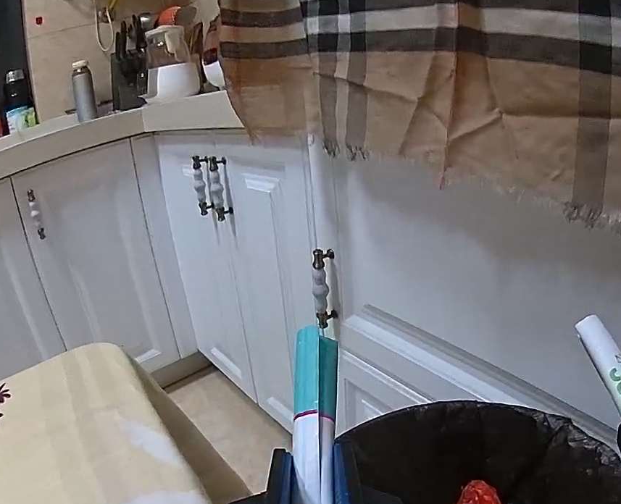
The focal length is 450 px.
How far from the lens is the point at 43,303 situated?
0.919 meters

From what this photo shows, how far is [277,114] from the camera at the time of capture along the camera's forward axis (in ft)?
1.637

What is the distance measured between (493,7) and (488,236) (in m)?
0.214

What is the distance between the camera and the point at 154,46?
3.729 feet

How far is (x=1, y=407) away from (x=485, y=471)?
397mm

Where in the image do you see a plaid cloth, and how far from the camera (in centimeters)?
(559, 32), 24.1 centimeters

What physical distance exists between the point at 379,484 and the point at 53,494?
23.4 centimetres

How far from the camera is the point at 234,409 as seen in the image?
3.613ft

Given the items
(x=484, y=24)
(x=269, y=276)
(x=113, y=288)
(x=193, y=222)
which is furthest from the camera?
(x=113, y=288)

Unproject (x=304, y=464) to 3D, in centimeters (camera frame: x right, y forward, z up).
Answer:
(-0.2, 10.6, -5.5)

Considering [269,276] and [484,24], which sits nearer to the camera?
[484,24]

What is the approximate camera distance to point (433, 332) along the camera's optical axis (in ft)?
1.616

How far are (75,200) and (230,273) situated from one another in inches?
16.44

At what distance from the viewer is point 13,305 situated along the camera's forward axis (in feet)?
2.850

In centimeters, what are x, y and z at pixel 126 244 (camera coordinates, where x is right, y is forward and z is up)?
(-44.8, 103.0, 3.4)

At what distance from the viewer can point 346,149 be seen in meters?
0.437

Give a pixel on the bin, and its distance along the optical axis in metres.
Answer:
(581,445), 0.271 metres

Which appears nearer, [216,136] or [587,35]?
[587,35]

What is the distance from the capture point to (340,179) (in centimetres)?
54.6
